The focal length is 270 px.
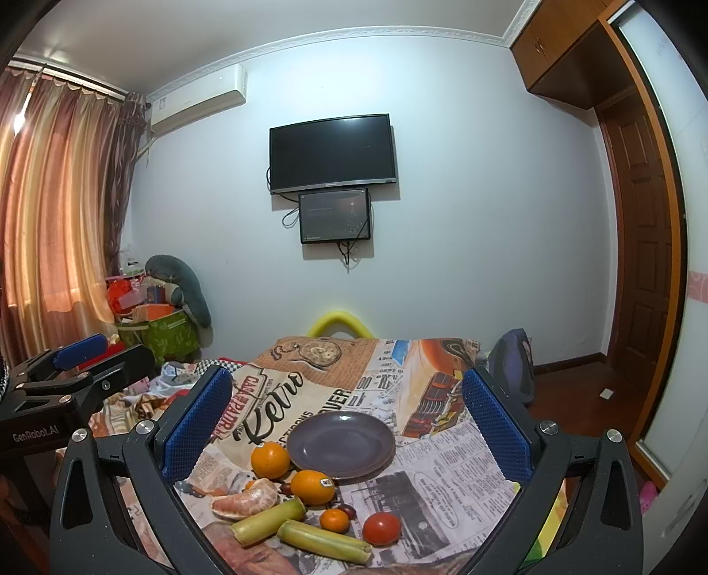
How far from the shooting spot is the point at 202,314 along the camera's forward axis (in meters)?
1.625

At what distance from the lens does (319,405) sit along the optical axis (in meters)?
0.598

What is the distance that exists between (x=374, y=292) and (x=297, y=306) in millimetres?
474

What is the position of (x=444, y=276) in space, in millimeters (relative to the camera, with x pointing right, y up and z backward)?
(572, 96, -1523)

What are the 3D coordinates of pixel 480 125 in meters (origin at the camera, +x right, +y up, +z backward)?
(0.852, 1.056, -1.336)

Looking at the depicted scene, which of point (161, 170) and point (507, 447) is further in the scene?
point (161, 170)

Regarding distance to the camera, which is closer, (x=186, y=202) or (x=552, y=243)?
(x=552, y=243)

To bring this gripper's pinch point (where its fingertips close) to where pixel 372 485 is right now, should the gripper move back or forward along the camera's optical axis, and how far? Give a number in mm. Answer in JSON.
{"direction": "forward", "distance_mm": 217}

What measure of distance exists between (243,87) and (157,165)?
0.912 m

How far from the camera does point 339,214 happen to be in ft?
4.783

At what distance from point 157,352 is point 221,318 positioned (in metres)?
0.519

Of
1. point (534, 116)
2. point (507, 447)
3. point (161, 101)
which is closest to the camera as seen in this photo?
point (507, 447)

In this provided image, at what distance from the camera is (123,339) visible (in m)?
1.323

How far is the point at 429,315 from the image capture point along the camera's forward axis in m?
1.570

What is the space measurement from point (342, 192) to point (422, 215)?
1.550ft

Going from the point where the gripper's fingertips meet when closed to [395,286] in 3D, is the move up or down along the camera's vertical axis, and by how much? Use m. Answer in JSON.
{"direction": "up", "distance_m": 0.076}

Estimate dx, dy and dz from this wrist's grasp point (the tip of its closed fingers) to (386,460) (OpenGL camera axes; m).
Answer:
(0.065, -0.238, -0.256)

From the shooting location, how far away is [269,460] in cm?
36.0

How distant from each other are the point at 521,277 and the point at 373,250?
37.87 inches

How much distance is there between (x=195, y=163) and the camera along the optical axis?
1583 millimetres

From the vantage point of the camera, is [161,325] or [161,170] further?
[161,170]

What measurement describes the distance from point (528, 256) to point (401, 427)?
58.64 inches

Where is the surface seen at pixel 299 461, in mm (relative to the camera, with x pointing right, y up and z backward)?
(-78, -283, -394)

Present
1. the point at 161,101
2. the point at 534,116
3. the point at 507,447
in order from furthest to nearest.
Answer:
the point at 161,101 > the point at 534,116 > the point at 507,447

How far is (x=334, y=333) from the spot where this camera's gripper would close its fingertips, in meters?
1.520

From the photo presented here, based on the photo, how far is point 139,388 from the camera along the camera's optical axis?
32.60 inches

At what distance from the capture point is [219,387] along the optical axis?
10.2 cm
